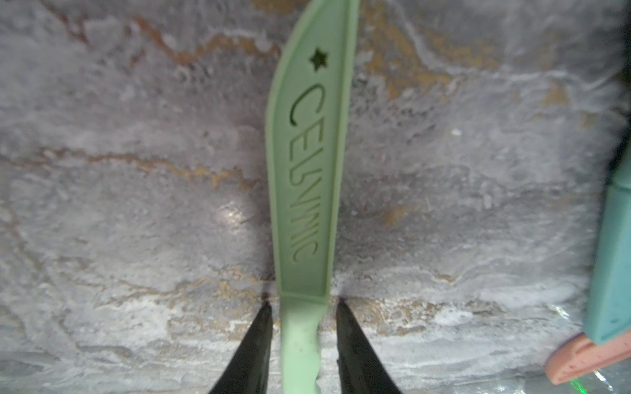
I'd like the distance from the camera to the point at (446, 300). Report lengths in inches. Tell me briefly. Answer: From where the picture was taken, the point at (446, 300) is about 3.6 inches away.
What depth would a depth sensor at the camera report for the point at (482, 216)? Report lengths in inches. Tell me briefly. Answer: Along the camera's viewing axis, the point at (482, 216) is 2.8 inches out.
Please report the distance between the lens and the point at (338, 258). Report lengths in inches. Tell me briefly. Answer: The distance between the lens and the point at (338, 258) is 3.1 inches.
